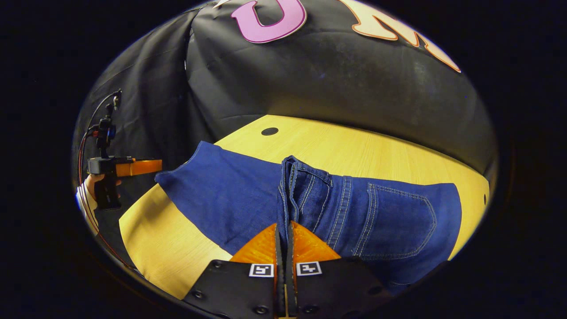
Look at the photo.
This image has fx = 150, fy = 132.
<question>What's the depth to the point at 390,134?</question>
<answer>About 34.5cm.</answer>
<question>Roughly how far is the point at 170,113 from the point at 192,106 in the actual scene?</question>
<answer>About 15.0cm.</answer>
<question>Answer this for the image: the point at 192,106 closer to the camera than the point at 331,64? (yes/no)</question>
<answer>No.</answer>
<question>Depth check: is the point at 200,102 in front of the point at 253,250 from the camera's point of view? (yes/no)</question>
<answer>No.</answer>
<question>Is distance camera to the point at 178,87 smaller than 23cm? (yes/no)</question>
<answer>No.</answer>
